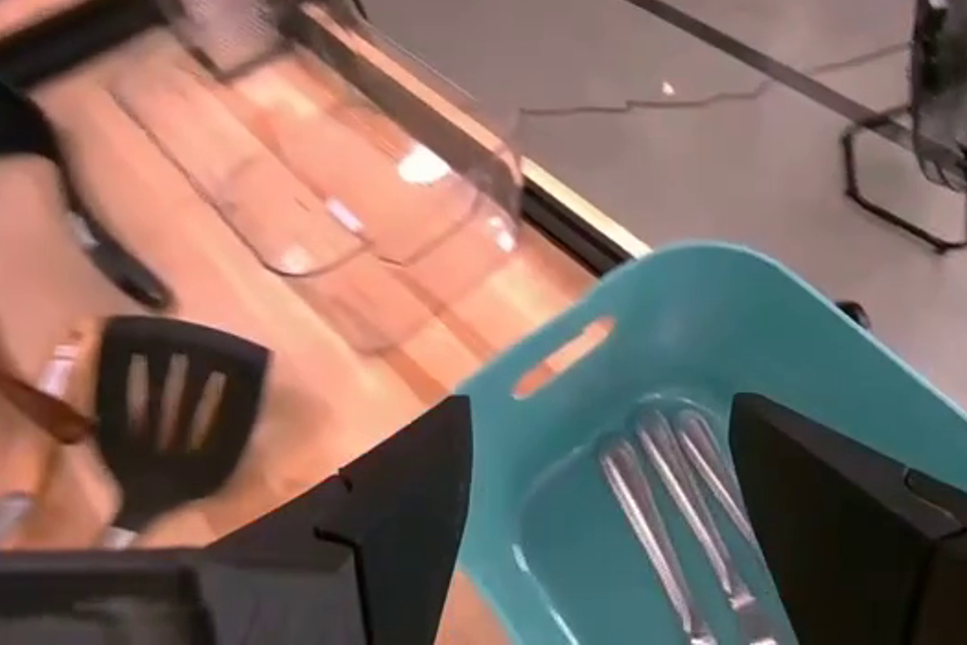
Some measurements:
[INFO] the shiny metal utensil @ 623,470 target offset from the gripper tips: Right: 0.028 m, down: 0.144 m, forward: 0.188 m.
